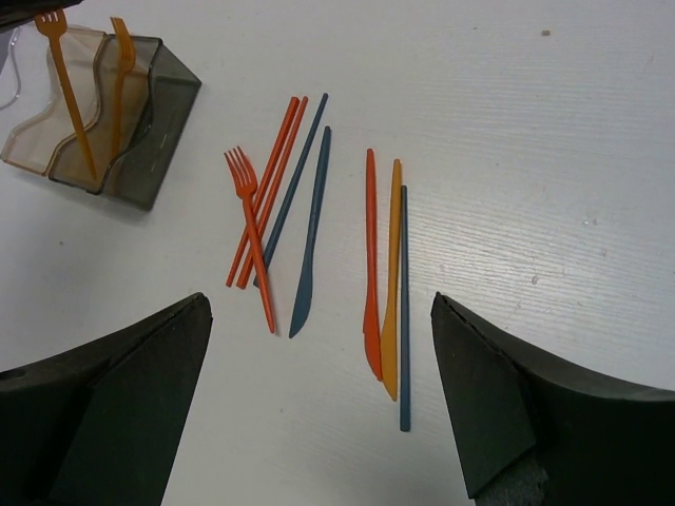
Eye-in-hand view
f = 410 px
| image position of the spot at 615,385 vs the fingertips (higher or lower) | lower |
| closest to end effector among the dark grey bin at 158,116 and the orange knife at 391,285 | orange knife |
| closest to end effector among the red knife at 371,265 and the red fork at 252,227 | red knife |
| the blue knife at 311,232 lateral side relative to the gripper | left |
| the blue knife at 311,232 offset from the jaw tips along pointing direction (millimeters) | 161 |
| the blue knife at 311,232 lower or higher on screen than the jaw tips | higher |
